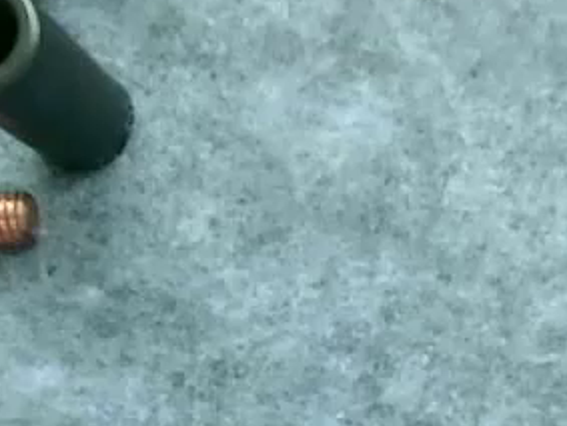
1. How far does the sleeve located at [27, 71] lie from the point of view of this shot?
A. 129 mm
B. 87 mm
A
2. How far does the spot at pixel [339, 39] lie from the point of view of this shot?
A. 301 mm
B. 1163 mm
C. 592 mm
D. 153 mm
D
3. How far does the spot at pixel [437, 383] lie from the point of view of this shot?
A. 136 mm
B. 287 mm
A
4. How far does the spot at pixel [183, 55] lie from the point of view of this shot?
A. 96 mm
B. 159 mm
B
